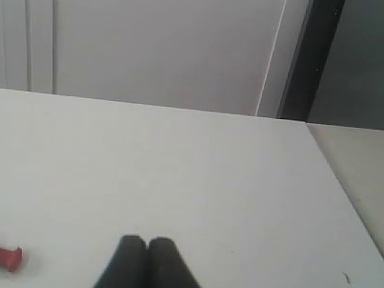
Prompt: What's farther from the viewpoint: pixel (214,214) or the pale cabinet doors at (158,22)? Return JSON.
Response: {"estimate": "pale cabinet doors at (158,22)"}

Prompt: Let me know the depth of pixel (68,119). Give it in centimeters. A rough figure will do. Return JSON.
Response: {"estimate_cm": 68}

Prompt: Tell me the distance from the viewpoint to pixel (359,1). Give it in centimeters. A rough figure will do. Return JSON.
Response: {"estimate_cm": 85}

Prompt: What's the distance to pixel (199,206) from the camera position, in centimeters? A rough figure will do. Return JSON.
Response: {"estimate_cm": 55}

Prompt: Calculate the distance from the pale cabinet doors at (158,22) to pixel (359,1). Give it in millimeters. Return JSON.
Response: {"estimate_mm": 349}

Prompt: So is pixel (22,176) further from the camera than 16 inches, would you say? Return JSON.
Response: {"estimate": true}

